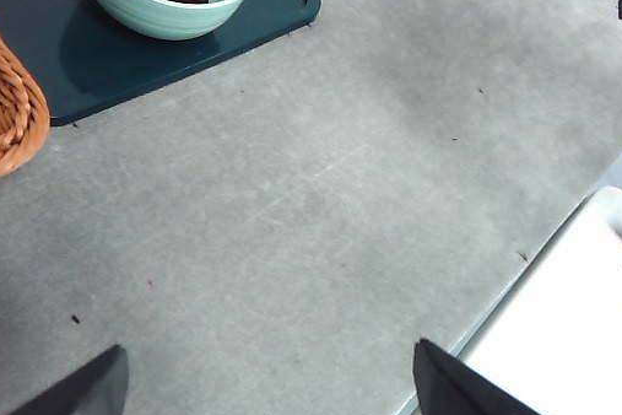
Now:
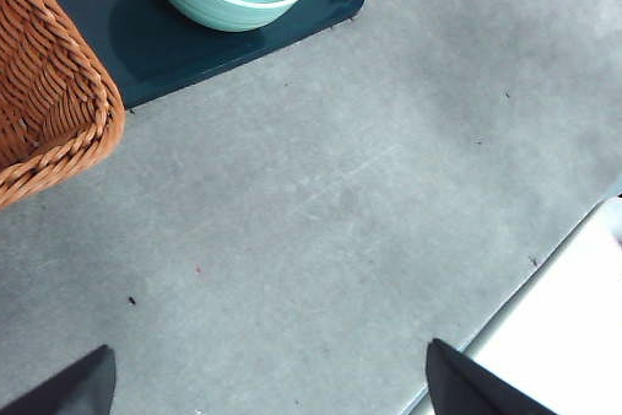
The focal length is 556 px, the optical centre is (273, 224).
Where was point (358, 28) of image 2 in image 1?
[317, 34]
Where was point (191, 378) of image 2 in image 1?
[144, 400]
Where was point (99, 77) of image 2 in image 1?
[21, 80]
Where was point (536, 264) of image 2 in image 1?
[527, 259]
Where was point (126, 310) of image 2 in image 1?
[69, 329]
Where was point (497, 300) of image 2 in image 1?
[486, 298]
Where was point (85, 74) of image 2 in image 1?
[5, 78]
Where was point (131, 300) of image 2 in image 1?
[75, 318]
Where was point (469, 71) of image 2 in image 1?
[437, 69]
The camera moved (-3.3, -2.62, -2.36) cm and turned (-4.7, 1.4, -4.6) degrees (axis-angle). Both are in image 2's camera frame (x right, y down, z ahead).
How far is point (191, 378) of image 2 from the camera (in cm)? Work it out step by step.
Match in image 1: (144, 400)
Lens distortion: small
Corrected for the turn = (144, 400) rotated by (4.7, -1.4, 4.6) degrees = (121, 341)
Disparity in x = 121 - 191 = -70 px
Pixels from centre = 121 - 273 = -152 px
Depth = (focal length * move right - pixels from centre * move ahead) / disparity = (556 * (-3.3) - (-152) * (-2.36)) / (-70) = (-1834.8 - 358.72) / (-70) = -2193.52 / (-70) = 31.3 cm
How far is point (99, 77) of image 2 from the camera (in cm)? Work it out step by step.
Match in image 1: (21, 80)
Lens distortion: small
Corrected for the turn = (21, 80) rotated by (4.7, -1.4, 4.6) degrees = (12, 7)
Disparity in x = 12 - 99 = -87 px
Pixels from centre = 12 - 273 = -261 px
Depth = (focal length * move right - pixels from centre * move ahead) / disparity = (556 * (-3.3) - (-261) * (-2.36)) / (-87) = (-1834.8 - 615.96) / (-87) = -2450.76 / (-87) = 28.2 cm
